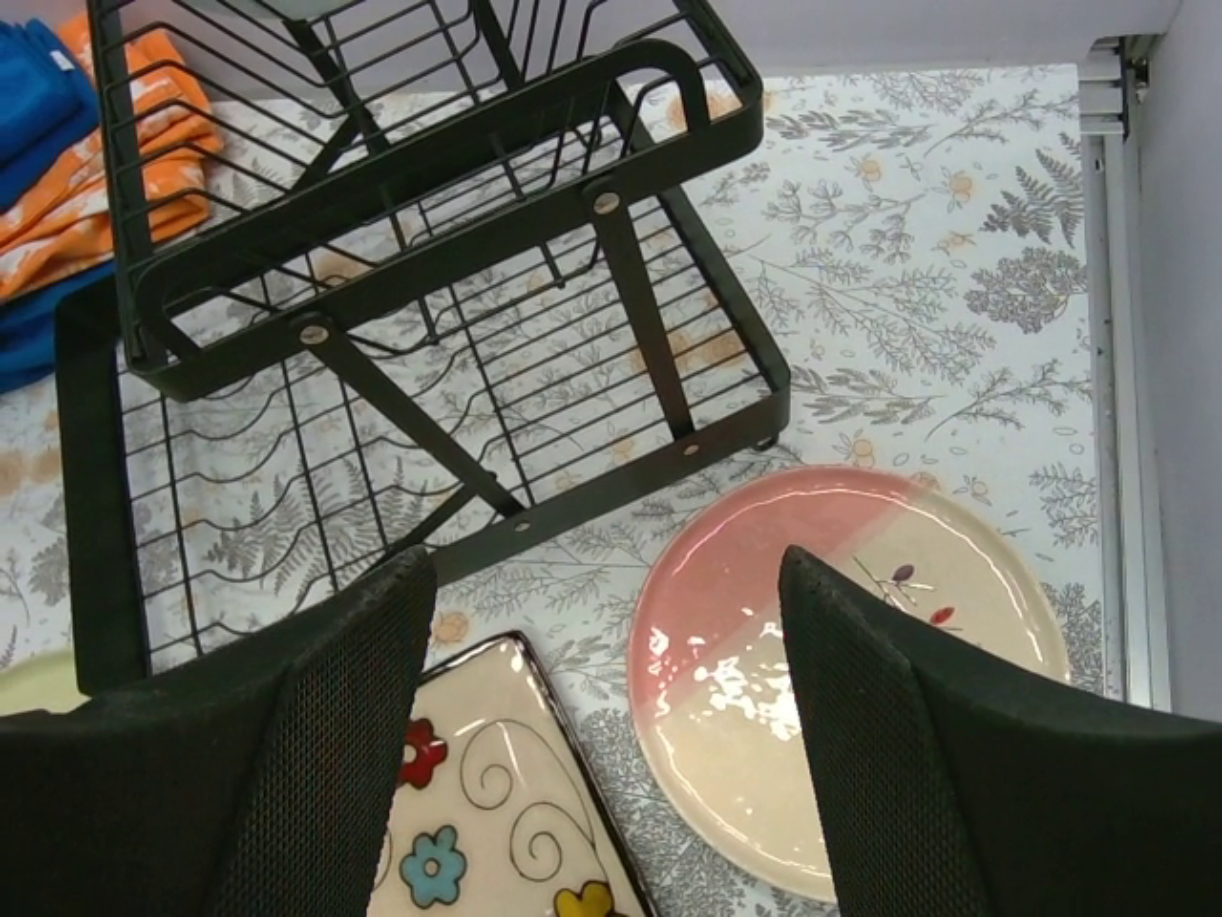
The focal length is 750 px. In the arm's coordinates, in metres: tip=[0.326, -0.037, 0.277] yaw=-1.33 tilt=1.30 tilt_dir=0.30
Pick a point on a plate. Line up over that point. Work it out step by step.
Plate: at (711, 692)
Where the gripper would land: (713, 711)
Error right in the picture ≈ -0.001 m
Error up in the picture ≈ 0.009 m
Picture right, in the arm's axes = (cos(yaw), sin(yaw)) = (cos(-1.33), sin(-1.33)) = (0.238, -0.971)
Picture up, in the arm's axes = (-sin(yaw), cos(yaw)) = (0.971, 0.238)
Move = error right × picture right + error up × picture up = -0.001 × (0.238, -0.971) + 0.009 × (0.971, 0.238) = (0.009, 0.003) m
Goal = tip + move = (0.326, -0.037) + (0.009, 0.003) = (0.335, -0.034) m
Distance to move = √(0.009² + 0.003²) = 0.009 m
Lined up before moving (within 0.02 m)? 0.009 < 0.02, so yes
